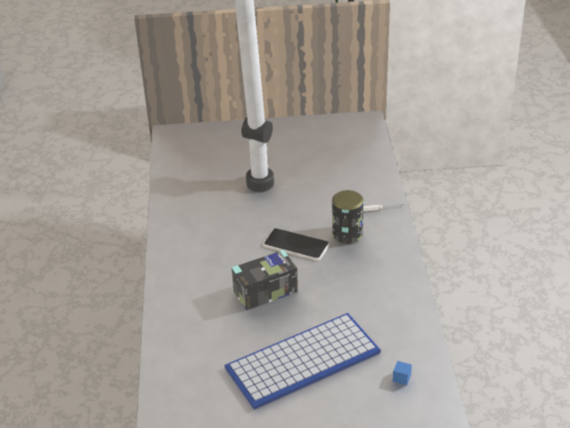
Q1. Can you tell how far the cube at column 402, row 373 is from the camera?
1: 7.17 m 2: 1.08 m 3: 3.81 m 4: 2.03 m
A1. 4: 2.03 m

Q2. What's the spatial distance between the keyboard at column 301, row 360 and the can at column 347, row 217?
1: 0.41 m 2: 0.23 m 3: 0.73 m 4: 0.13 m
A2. 1: 0.41 m

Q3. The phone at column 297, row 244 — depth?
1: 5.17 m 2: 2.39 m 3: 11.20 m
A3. 2: 2.39 m

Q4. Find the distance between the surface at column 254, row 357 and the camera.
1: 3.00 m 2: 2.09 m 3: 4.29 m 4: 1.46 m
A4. 2: 2.09 m

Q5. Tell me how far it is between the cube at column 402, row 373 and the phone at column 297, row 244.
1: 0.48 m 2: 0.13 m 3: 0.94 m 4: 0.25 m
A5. 1: 0.48 m

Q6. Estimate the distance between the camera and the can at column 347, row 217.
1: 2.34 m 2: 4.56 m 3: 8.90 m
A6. 1: 2.34 m

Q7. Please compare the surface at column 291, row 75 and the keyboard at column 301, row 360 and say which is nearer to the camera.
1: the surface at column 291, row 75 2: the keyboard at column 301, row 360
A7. 2: the keyboard at column 301, row 360

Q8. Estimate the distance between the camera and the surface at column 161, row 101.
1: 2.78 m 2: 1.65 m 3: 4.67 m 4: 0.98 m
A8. 1: 2.78 m

